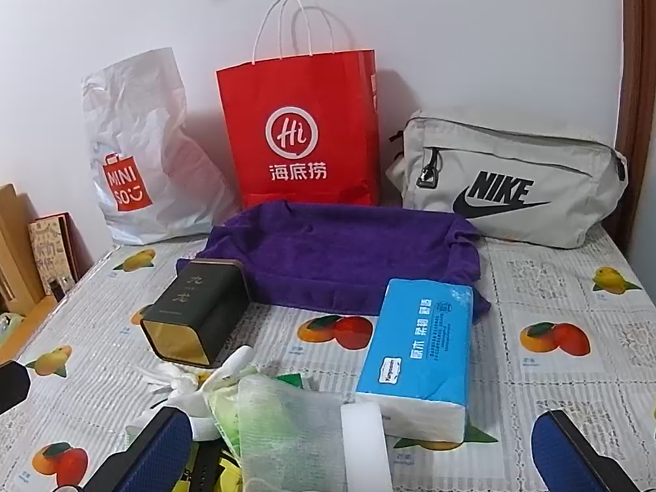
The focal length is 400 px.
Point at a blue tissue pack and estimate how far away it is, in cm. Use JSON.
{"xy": [417, 363], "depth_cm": 32.2}
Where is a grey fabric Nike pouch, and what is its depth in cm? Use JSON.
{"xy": [525, 177], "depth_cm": 53.4}
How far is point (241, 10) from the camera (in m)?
0.561
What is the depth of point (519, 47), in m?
0.570
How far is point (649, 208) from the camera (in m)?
0.611
